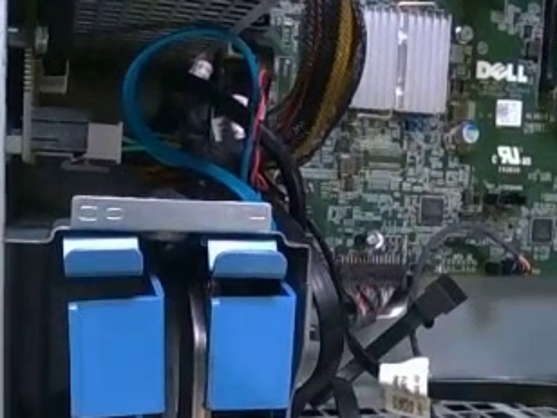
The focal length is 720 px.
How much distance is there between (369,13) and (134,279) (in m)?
0.192

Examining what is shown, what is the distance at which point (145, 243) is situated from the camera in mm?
159

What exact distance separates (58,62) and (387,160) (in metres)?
0.175

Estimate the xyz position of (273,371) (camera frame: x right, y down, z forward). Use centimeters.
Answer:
(-0.1, 3.7, 16.2)

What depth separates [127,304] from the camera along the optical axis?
151 mm

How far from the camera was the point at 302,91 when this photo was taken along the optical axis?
237mm

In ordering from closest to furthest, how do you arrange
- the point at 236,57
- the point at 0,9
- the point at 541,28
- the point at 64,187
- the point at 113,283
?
1. the point at 0,9
2. the point at 113,283
3. the point at 64,187
4. the point at 236,57
5. the point at 541,28

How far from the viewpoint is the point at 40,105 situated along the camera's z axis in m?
0.169

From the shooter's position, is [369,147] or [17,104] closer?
[17,104]

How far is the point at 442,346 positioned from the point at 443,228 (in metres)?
0.062

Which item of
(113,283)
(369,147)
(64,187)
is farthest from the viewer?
(369,147)

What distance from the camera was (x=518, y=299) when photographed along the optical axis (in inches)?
14.01

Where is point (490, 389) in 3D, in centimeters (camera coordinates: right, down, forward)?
(9.8, 8.5, 33.7)

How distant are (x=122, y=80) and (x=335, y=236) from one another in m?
0.125

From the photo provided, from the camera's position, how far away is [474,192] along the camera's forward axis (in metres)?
0.331

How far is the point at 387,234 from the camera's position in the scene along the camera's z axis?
0.319 m

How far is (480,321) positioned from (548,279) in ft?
0.135

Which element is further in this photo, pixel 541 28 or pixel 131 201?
pixel 541 28

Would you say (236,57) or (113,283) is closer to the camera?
(113,283)

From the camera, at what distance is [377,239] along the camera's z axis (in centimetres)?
31.2

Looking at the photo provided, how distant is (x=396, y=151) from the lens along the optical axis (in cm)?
31.8

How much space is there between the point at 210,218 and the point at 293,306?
0.028m

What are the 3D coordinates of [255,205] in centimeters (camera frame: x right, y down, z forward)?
(-0.5, -0.1, 15.9)
